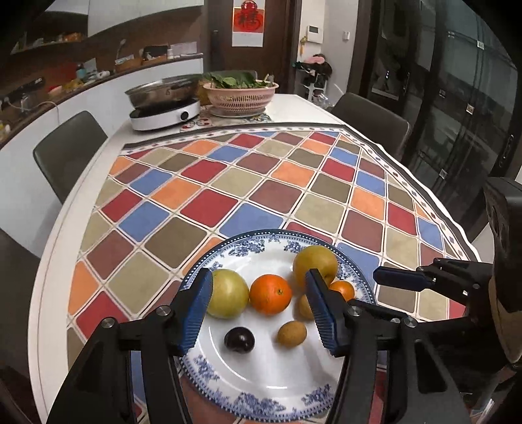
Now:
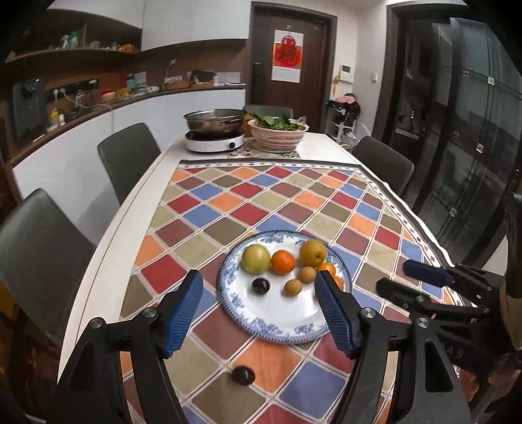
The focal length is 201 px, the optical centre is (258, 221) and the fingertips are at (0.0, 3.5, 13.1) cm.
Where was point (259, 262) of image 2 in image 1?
[231, 300]
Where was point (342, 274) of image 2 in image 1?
[362, 292]
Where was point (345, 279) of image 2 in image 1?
[366, 299]
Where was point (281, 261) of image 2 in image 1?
[267, 293]
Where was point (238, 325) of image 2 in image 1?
[217, 407]
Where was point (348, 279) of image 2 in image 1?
[371, 297]
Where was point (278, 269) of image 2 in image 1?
[264, 308]
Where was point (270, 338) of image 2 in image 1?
[268, 420]
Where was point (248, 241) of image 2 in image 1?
[210, 257]
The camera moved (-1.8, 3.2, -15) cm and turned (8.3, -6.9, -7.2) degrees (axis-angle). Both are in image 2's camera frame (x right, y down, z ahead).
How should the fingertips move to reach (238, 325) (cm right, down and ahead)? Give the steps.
Match in image 1: (217, 407)
Lens distortion: too large to triangulate
Depth: about 25.8 cm
Right of the camera: about -2.9 cm
Down from the camera: about 14.8 cm
From the fingertips = (right, down, depth) - fingertips = (-2.9, 14.8, 25.8) - (0.0, 3.5, 13.1) = (-2.9, 11.3, 12.7) cm
Would closing now pinch that exact spot? no
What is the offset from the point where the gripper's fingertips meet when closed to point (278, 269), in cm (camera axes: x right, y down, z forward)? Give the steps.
Match in image 1: (264, 308)
Lens distortion: small
Without the rotation = (264, 308) rotated by (-8.3, 6.9, 7.2) degrees = (276, 348)
Shift in y = 348 - 269 = 79 px
Pixels from centre = 348 - 221 = 127 px
Depth = (focal length * move down - pixels from centre * move ahead) / shift = (201 * 3.2 - 127 * (-15)) / 79 = (643.2 - (-1905)) / 79 = 2548.2 / 79 = 32.3 cm
Right of the camera: about 3.2 cm
Down from the camera: about 7.9 cm
From the fingertips = (right, down, depth) - fingertips = (3.2, 7.9, 32.3) - (0.0, 3.5, 13.1) = (3.2, 4.4, 19.2) cm
Would closing now pinch that exact spot? no
